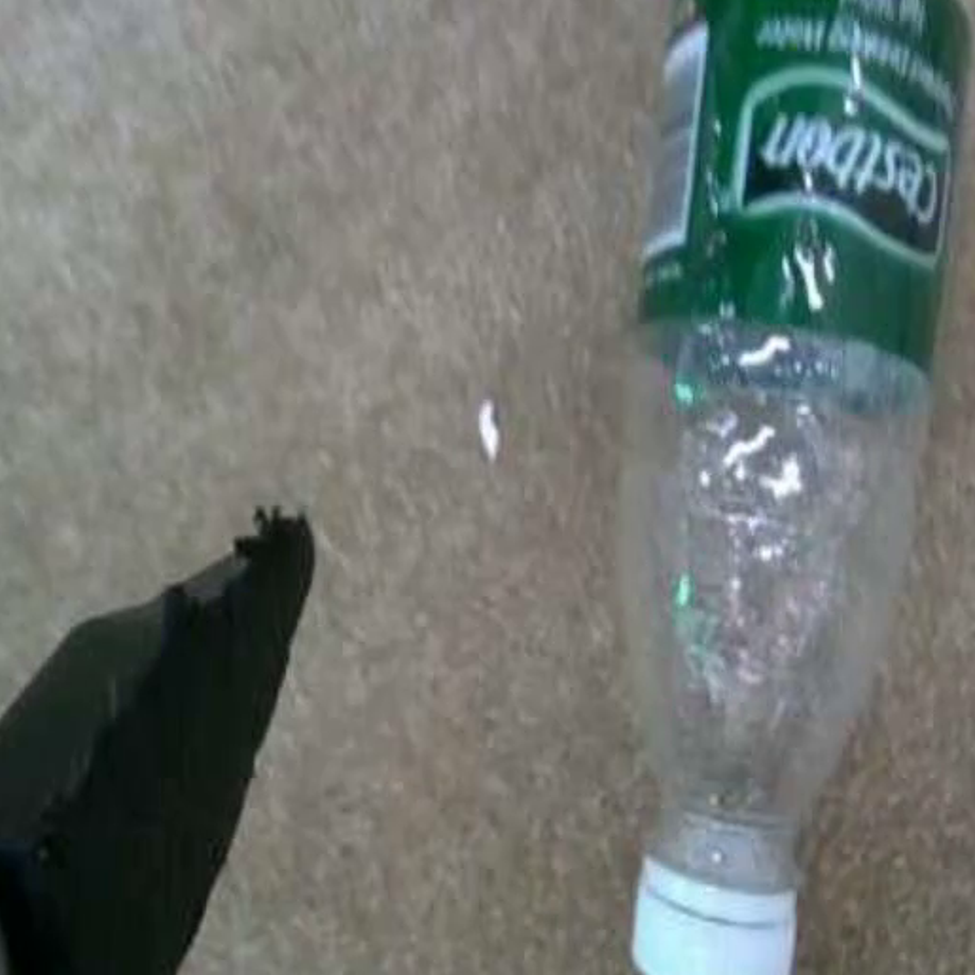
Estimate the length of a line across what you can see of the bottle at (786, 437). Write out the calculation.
Actual size: about 6.0 cm
Edges: (625, 419), (920, 453)
Apparent size = sqrt((920 - 625)^2 + (453 - 419)^2) = 297 px
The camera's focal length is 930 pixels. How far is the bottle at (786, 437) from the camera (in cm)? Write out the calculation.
Distance = focal length * actual size / apparent size = 930 * 6.0 / 297 = 18.8 cm
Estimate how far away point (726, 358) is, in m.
0.176
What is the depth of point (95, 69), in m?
0.246
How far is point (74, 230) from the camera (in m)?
0.242
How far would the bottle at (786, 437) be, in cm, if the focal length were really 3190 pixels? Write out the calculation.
Distance = focal length * actual size / apparent size = 3190 * 6.0 / 297 = 64.4 cm
